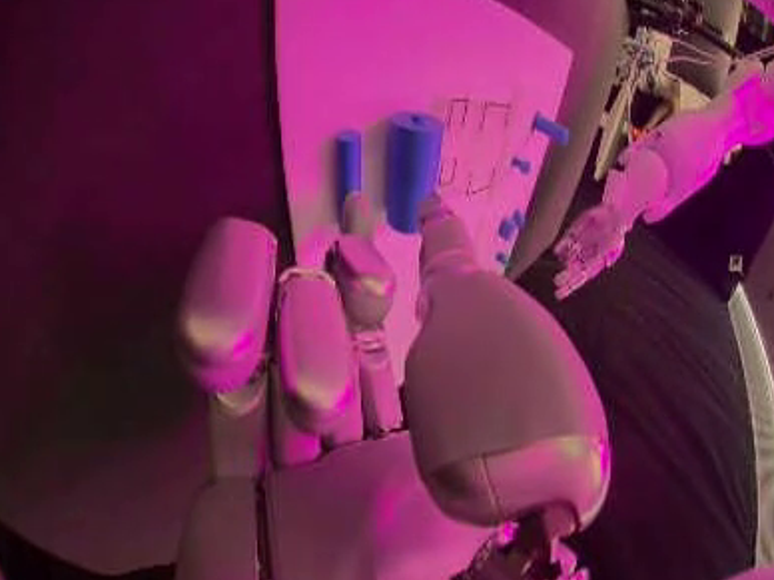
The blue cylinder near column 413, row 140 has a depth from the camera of 14.3 centimeters.
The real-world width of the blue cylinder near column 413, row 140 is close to 3.2 centimeters.
